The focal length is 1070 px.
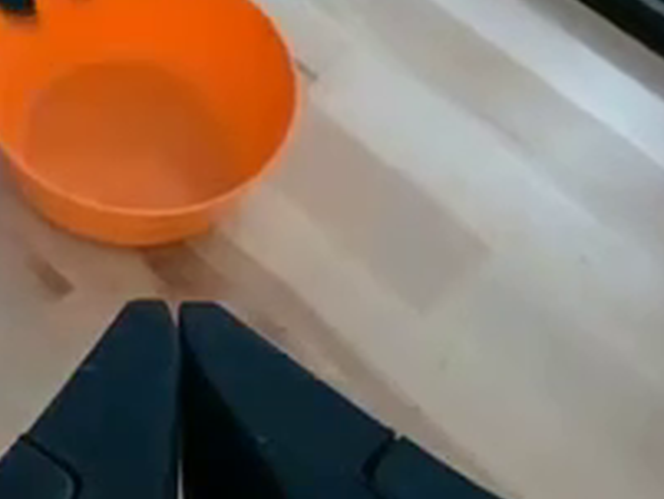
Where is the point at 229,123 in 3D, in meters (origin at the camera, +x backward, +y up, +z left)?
(-0.434, 0.051, 0.042)

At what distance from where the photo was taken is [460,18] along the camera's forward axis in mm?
498

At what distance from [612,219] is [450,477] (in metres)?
0.401

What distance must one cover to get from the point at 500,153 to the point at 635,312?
0.264 ft

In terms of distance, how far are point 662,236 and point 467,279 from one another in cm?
8.6

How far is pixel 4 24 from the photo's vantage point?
40.1 cm

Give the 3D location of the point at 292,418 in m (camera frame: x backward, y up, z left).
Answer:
(-0.081, -0.012, 0.003)

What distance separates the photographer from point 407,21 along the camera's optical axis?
0.491 m

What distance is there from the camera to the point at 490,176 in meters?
0.458

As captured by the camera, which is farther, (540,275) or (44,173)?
(540,275)

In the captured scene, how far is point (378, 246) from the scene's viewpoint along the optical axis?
0.428 metres

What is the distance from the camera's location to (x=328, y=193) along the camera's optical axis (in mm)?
435

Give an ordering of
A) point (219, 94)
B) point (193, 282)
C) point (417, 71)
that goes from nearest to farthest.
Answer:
point (193, 282) < point (219, 94) < point (417, 71)

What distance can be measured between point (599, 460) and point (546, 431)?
0.064 feet

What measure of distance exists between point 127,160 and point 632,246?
20.2 cm

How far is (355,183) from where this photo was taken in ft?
1.442

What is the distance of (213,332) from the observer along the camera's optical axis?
0.099m

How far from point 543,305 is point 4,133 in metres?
0.213

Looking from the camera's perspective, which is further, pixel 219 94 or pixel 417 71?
pixel 417 71

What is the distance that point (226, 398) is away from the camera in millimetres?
86

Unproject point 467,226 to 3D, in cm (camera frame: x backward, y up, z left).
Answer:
(-44.3, 1.0, -5.0)

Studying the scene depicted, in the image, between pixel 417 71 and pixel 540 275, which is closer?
pixel 540 275

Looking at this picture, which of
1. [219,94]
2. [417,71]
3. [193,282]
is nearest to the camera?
[193,282]
